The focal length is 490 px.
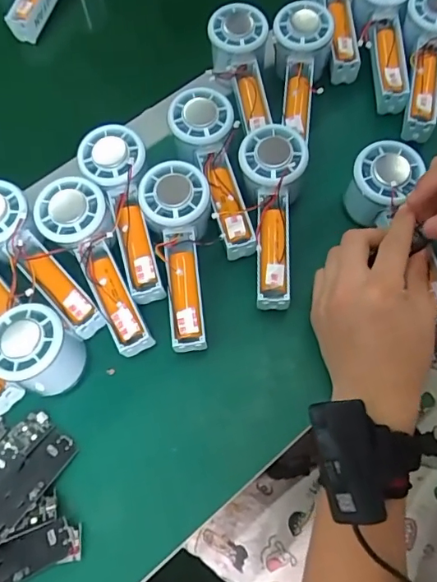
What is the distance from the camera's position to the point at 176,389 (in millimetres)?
398

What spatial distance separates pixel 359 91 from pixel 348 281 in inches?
10.19

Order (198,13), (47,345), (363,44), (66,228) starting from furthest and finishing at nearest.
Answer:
(198,13), (363,44), (66,228), (47,345)

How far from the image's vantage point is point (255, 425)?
387 mm

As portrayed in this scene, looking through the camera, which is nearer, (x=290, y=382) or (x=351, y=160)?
(x=290, y=382)

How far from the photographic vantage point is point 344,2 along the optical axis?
500 mm

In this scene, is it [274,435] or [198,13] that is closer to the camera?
[274,435]

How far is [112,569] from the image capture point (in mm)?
349

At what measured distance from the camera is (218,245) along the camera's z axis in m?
0.43

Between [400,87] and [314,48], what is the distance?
0.301 feet

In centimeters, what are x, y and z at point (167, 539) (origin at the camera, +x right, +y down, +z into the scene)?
(-3.6, 17.6, 35.4)

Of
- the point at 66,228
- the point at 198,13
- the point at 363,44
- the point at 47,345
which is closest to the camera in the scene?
the point at 47,345

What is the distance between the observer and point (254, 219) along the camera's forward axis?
414 millimetres

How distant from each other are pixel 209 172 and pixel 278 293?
5.20 inches

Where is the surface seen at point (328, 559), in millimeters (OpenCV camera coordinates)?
(71, 173, 320)

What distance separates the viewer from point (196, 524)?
1.172ft

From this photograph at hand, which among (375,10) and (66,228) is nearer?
(66,228)

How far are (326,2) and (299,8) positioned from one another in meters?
0.06

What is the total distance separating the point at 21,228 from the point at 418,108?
37.2 centimetres

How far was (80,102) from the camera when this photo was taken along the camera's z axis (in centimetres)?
82.9

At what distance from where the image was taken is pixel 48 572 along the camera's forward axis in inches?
13.79

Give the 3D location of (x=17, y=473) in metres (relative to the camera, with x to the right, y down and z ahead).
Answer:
(-0.148, 0.135, 0.371)

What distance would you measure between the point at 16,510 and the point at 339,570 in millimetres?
226
